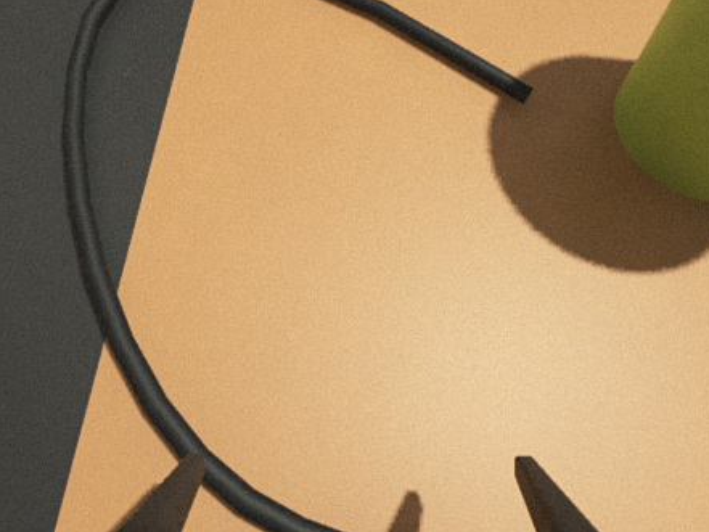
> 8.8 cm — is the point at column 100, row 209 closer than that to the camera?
no
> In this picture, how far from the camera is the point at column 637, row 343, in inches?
6.6 in
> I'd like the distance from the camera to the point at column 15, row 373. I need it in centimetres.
15.0 cm
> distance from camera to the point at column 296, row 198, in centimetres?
17.5 cm
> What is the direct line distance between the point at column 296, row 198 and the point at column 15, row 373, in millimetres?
91 mm
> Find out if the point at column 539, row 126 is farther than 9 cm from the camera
yes
